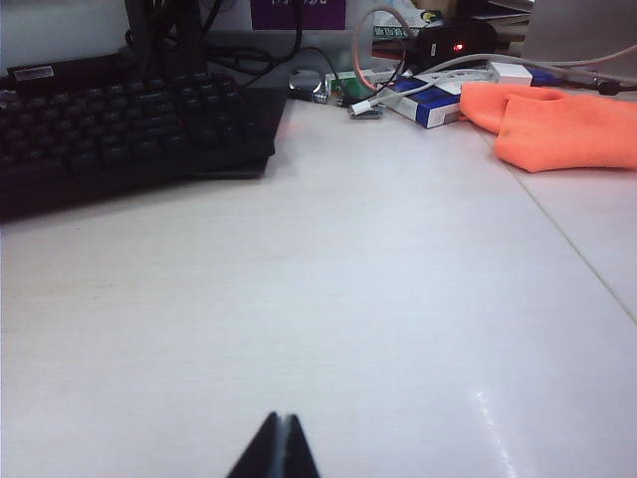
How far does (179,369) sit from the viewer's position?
249 millimetres

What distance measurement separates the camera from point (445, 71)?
58.5 cm

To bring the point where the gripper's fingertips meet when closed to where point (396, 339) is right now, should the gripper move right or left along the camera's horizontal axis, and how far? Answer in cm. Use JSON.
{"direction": "right", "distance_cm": 5.0}

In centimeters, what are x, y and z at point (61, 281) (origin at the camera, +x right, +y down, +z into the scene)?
(-17.8, 2.8, 30.4)

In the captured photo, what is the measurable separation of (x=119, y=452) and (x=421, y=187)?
0.302 meters

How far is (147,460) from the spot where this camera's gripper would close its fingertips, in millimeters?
151

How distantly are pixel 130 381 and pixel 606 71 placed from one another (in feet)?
2.217

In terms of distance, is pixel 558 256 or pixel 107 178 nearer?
pixel 558 256

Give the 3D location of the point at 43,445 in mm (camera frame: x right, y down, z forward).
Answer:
(-135, 98, 215)

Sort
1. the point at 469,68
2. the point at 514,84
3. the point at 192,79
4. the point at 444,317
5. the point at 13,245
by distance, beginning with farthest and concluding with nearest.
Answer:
the point at 469,68 > the point at 514,84 > the point at 192,79 > the point at 13,245 > the point at 444,317

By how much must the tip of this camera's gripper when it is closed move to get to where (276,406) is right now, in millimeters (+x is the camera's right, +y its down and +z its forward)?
(-17, 47, 137)

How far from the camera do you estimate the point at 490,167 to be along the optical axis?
1.426ft

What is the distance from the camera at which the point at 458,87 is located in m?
0.542

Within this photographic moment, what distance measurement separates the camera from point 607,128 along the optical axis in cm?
43.8

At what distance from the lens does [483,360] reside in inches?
10.05

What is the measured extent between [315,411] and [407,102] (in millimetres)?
388

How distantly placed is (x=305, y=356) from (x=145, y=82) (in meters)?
0.335

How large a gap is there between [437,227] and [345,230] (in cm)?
7.2

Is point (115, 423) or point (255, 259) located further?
point (255, 259)

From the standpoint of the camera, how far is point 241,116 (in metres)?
0.421

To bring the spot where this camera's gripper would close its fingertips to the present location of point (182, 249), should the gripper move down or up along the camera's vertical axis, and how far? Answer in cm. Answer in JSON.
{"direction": "up", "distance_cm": 3.1}

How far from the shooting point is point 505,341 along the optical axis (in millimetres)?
266

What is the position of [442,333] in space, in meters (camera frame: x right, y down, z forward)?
(0.069, 0.056, 0.271)

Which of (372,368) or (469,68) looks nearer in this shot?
(372,368)

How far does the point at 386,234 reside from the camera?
1.140 feet

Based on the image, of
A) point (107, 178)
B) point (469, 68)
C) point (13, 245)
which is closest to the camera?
point (13, 245)

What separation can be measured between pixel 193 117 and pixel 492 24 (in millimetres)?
440
